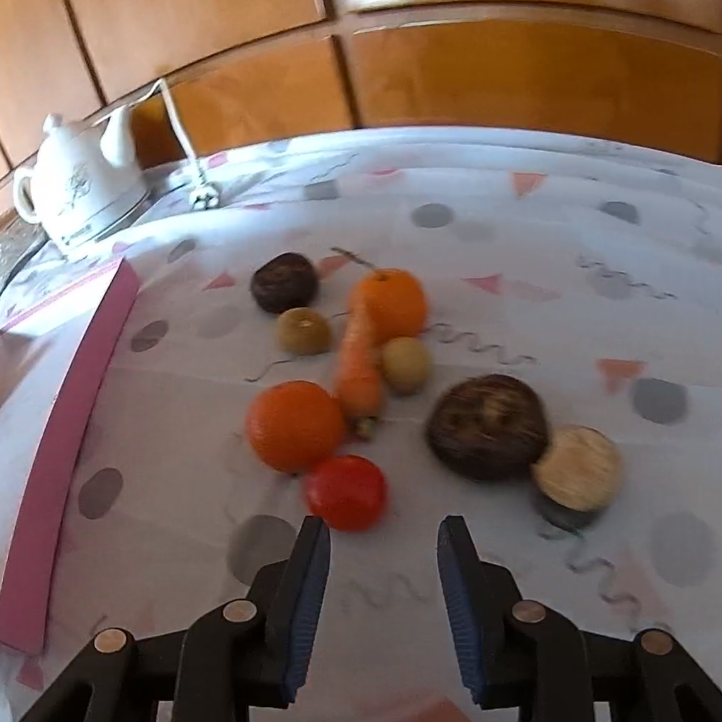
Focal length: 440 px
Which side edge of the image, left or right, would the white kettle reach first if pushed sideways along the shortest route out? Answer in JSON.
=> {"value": "left"}
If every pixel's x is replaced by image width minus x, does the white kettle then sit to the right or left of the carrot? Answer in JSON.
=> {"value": "right"}
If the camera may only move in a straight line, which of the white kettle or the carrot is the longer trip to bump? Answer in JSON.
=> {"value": "the white kettle"}
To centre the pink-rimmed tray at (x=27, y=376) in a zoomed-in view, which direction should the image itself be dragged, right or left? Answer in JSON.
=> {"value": "right"}
